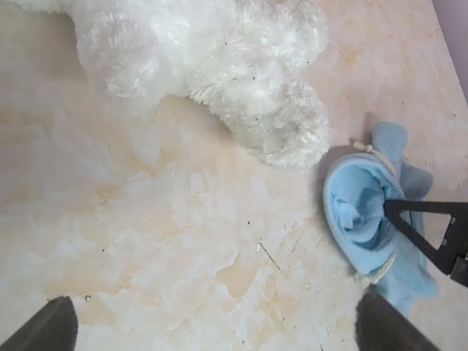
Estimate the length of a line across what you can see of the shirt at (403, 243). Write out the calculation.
Real size ≈ 19.7 cm
Edge pixels: (351, 153), (434, 296)
Size in pixels = √((434 − 351)² + (296 − 153)²) = 165 px
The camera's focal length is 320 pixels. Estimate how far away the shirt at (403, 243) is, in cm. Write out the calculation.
Depth = focal length × real size / size in pixels = 320 × 19.7 / 165 = 38.2 cm
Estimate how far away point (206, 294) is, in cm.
25.1
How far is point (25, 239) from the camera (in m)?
0.202
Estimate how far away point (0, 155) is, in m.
0.208
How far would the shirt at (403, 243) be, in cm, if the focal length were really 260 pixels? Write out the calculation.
Depth = focal length × real size / size in pixels = 260 × 19.7 / 165 = 31.0 cm
